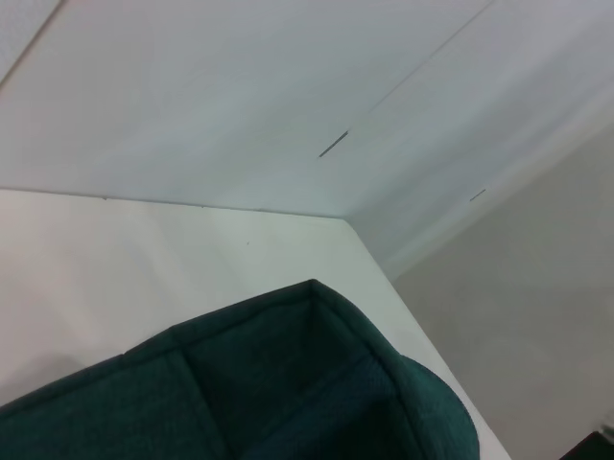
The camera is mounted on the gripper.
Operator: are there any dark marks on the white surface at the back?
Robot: yes, a few thin ones.
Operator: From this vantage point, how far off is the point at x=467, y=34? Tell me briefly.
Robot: About 23.3 in from the camera.
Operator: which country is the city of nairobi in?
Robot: nairobi is in kenya.
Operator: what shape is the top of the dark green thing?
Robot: it rises to a blunt, angled peak.
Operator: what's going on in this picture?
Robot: a dark green fabric-like item sits in front of a pale flat surface, with plain white and greyish walls or panels behind it.
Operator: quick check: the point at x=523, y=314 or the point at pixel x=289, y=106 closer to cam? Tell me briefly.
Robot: the point at pixel x=289, y=106
